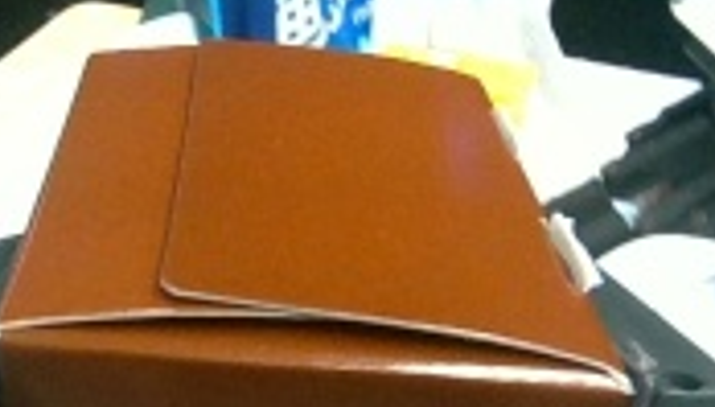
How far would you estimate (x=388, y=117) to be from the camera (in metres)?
0.12

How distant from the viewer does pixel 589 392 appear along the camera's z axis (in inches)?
3.11

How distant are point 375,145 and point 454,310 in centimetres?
3.4

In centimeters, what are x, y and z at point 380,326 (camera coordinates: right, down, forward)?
(0.2, 1.1, 7.8)

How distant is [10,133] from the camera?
55.0 cm

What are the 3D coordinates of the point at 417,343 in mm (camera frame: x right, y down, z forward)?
(5, 12, 78)

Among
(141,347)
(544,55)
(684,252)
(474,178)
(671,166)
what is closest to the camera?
(141,347)

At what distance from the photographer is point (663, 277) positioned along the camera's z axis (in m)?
0.34

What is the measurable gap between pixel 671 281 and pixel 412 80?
0.22 meters

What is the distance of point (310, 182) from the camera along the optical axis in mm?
96

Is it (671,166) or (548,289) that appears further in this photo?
(671,166)

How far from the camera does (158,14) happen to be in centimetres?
32.9

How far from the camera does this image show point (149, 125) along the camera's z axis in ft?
0.36

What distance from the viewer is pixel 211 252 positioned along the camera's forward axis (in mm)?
82

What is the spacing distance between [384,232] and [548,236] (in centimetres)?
1.8

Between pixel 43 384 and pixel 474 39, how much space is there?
0.46 meters

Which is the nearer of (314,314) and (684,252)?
(314,314)

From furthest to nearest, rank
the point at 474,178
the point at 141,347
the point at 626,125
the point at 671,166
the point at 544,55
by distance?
1. the point at 626,125
2. the point at 544,55
3. the point at 671,166
4. the point at 474,178
5. the point at 141,347

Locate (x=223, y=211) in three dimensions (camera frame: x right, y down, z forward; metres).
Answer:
(-0.013, 0.001, 0.088)

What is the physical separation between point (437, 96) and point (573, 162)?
1.184 ft

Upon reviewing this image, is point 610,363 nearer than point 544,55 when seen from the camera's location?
Yes

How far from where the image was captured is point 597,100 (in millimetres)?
596

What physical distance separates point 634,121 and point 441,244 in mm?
513
